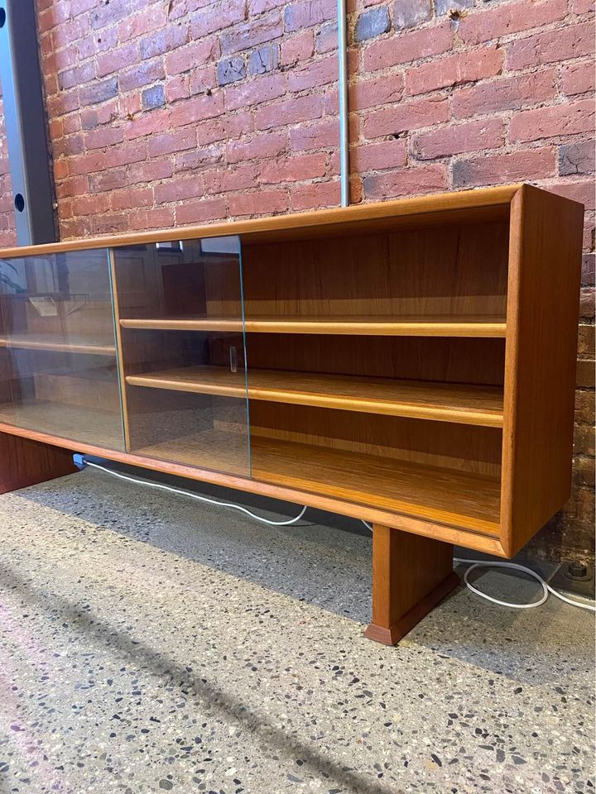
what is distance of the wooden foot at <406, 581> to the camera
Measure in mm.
approximately 1631 mm
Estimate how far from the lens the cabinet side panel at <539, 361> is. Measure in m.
approximately 1.464 m
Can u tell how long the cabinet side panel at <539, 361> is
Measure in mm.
approximately 603 mm
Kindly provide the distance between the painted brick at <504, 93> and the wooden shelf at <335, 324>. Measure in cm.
approximately 54.8 cm
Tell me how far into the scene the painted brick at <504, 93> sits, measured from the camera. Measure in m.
approximately 1.683 m
